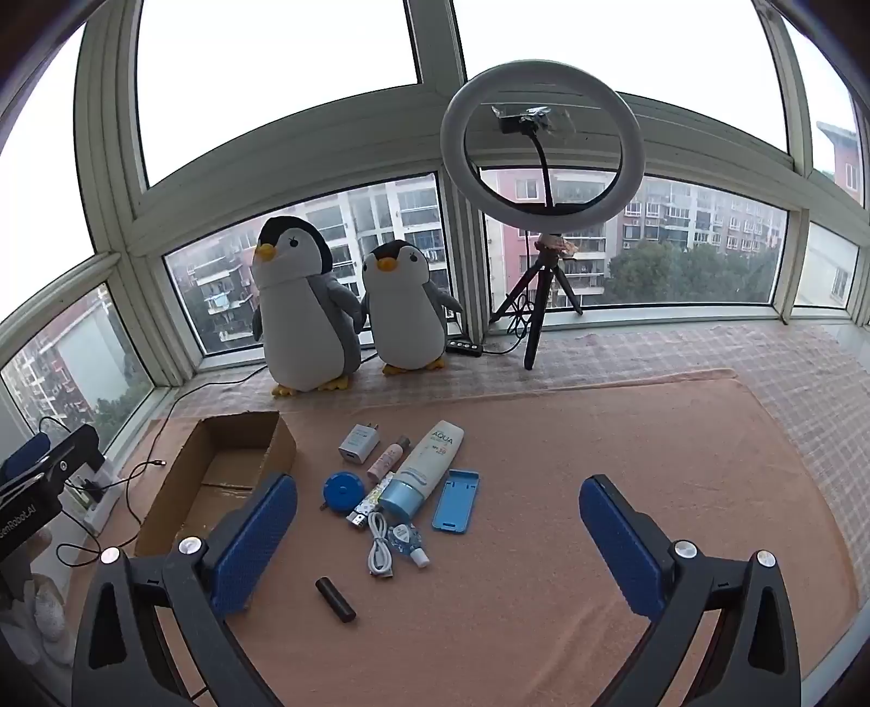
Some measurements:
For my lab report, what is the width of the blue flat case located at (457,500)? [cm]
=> Something like 3.9 cm.
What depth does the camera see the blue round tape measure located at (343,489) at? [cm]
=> 36.7 cm.
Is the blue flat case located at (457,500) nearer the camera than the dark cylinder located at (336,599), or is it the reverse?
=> The dark cylinder is closer to the camera.
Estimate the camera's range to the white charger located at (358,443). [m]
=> 0.420 m or so.
